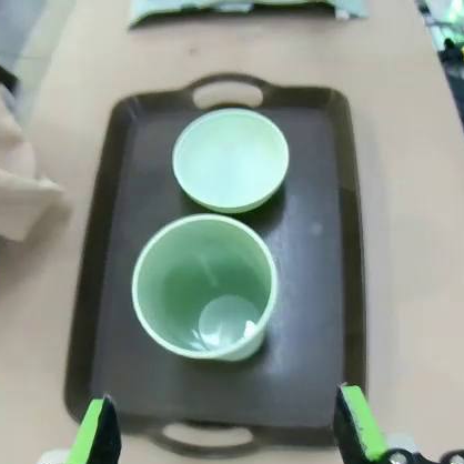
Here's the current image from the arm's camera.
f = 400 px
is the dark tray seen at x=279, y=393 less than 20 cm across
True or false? False
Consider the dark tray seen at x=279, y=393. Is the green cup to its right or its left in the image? left
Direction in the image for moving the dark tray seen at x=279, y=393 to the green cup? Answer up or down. up
